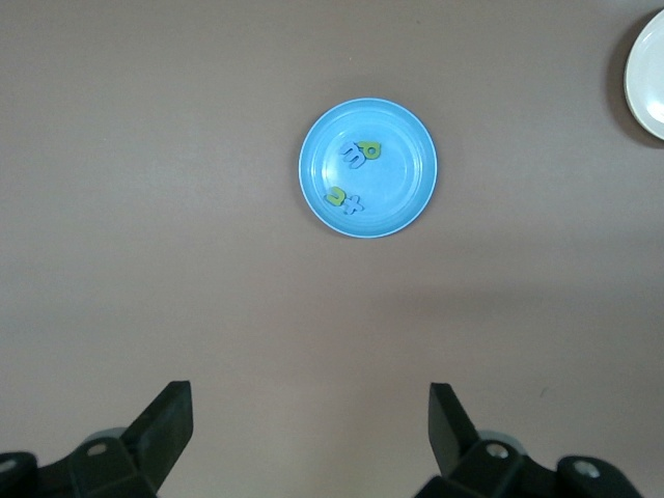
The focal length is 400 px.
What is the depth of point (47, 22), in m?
0.581
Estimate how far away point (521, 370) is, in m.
0.641
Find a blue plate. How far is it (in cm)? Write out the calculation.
Location: (367, 156)
Opposite edges: (367, 98), (367, 237)
Apparent span = 237 - 98 = 139 px
Real span ~ 19.9 cm
Distance = focal length * real span / apparent span = 400 * 19.9 / 139 = 57.3 cm
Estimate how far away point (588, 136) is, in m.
0.596
